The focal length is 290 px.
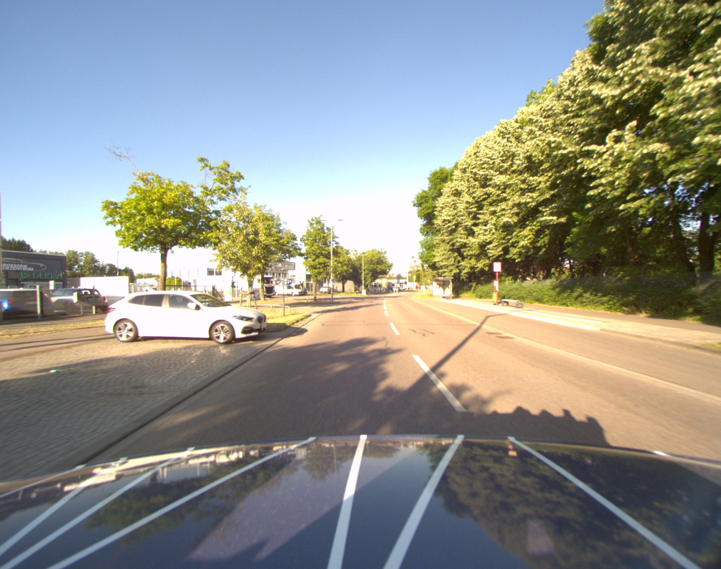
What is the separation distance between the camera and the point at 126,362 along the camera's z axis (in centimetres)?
655

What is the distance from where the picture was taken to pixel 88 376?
18.0 feet

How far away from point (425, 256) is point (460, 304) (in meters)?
18.8

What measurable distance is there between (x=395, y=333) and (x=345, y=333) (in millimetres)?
1853

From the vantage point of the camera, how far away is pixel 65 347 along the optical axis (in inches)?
313

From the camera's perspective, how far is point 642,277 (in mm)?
13528

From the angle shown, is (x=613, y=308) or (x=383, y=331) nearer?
(x=383, y=331)

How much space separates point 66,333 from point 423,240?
37793 millimetres

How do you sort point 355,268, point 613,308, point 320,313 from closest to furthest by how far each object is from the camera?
point 613,308, point 320,313, point 355,268

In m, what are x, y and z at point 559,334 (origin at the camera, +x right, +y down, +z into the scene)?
(6.79, 1.69, 9.61)

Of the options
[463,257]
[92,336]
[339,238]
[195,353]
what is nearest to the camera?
[195,353]

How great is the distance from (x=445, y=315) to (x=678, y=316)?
9192 millimetres

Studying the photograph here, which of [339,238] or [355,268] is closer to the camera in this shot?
[339,238]

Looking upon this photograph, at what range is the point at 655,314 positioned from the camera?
1205cm

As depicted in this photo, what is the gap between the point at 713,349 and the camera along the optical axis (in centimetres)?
631

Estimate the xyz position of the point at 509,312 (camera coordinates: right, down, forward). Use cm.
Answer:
(800, 149, 1517)

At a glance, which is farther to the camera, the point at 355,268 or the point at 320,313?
the point at 355,268

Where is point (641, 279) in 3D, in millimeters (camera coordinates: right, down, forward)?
(13522, -205, 13598)

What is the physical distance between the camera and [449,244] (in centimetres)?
3431

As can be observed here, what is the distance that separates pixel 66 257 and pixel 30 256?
16.4ft

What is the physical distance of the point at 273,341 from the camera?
920cm

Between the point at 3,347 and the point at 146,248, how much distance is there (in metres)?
7.98

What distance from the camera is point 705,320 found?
1015 cm
